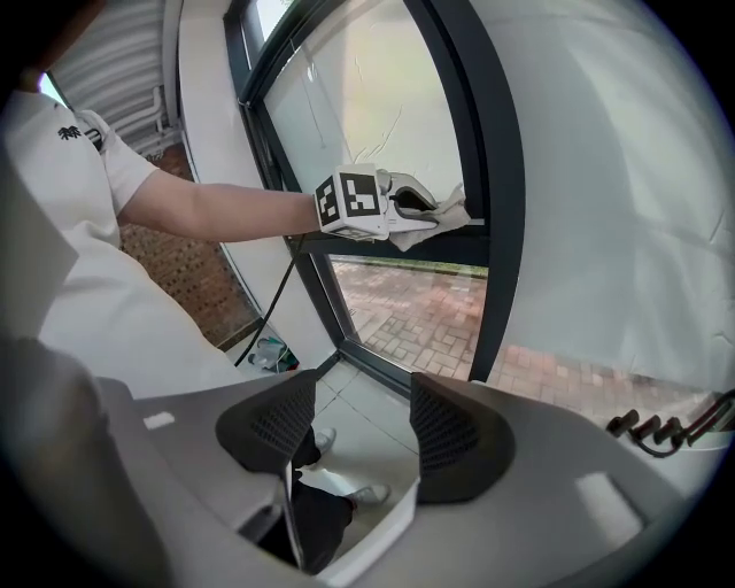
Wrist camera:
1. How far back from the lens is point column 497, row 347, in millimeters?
Approximately 342 millimeters.
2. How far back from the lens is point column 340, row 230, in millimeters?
Approximately 206 millimeters.
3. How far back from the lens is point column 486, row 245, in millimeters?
Approximately 279 millimeters.
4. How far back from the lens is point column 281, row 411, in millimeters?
Approximately 64 millimeters.
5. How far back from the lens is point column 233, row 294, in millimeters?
Approximately 1607 millimeters.
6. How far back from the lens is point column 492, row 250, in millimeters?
Approximately 258 millimeters.
